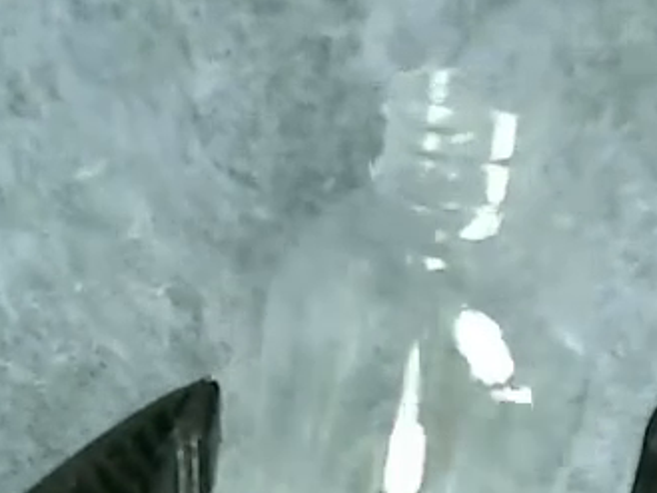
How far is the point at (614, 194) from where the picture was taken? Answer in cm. I'd estimate 12.7cm.
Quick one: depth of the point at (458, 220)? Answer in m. About 0.130m.
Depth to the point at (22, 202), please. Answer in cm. 13.0cm, roughly.
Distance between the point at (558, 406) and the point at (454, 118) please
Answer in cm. Best guess: 5.0cm.
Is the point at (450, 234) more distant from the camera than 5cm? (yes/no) Yes.
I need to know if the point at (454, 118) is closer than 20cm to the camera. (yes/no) Yes.
